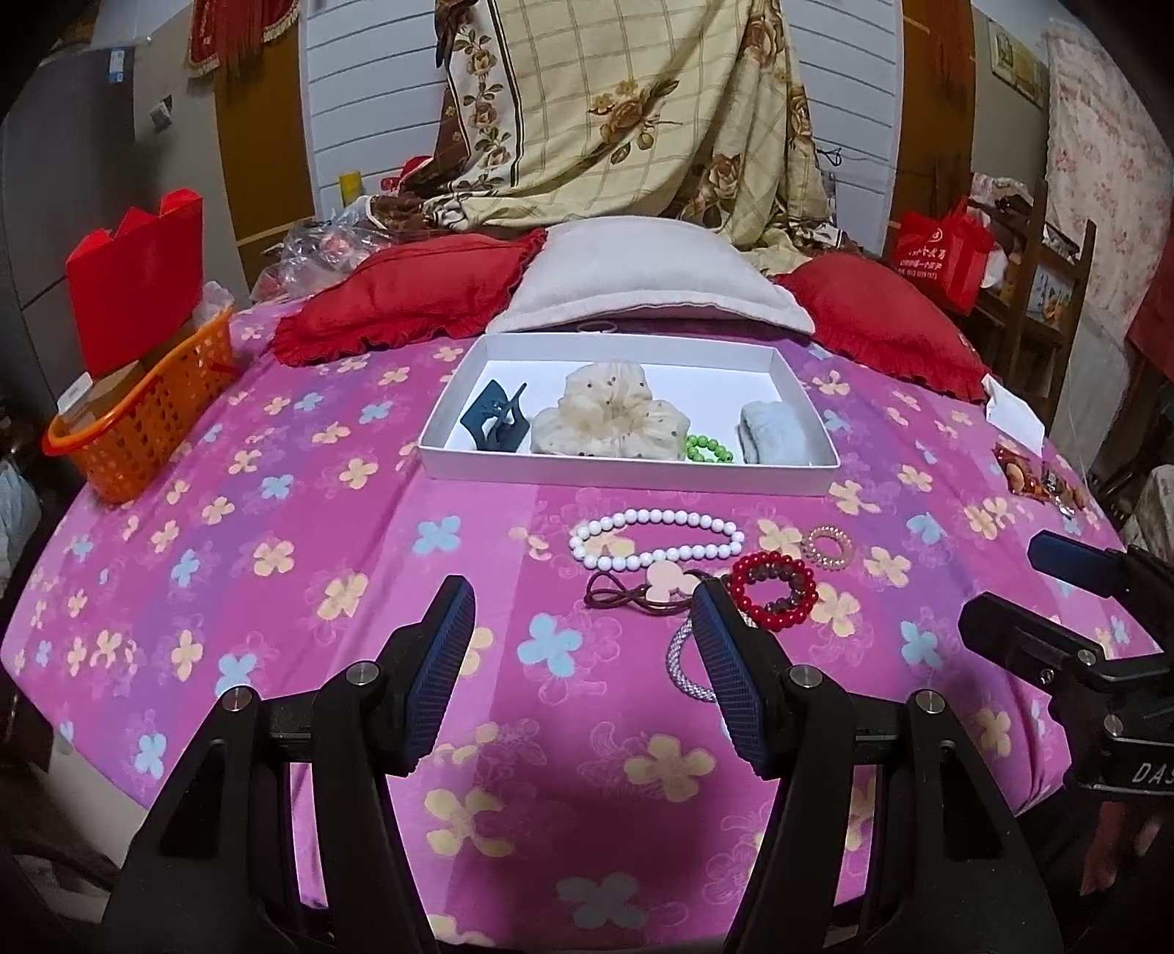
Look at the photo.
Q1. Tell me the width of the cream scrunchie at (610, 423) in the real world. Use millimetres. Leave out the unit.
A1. 105

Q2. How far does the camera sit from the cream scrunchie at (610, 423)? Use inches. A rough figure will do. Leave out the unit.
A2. 14

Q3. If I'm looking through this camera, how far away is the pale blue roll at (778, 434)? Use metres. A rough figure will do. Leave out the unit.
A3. 0.34

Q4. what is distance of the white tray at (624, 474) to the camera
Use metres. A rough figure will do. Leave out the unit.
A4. 0.34

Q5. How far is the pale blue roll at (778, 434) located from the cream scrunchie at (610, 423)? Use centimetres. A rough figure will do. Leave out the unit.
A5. 14

